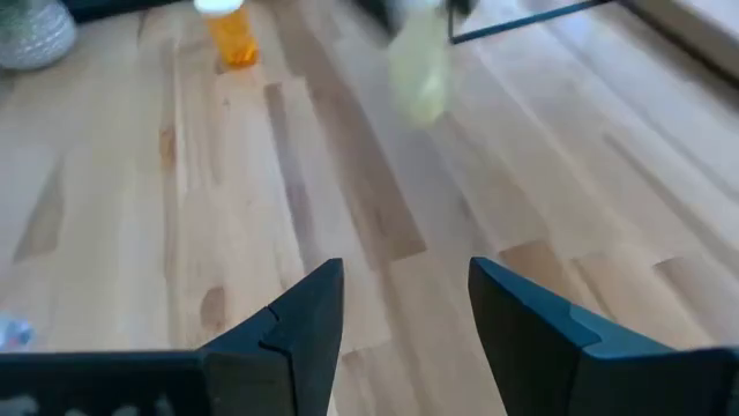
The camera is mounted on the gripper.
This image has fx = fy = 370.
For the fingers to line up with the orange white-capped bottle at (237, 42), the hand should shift 6 inches to the left.
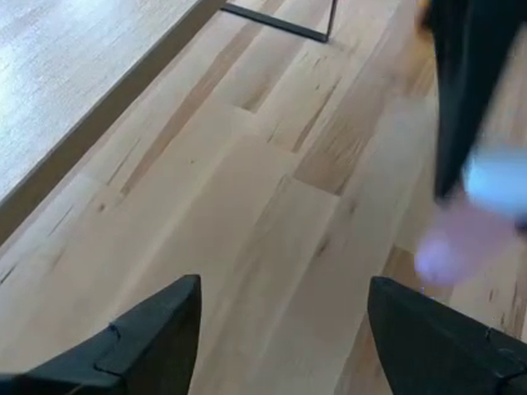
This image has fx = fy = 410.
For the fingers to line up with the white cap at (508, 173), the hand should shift 3 inches to the right.
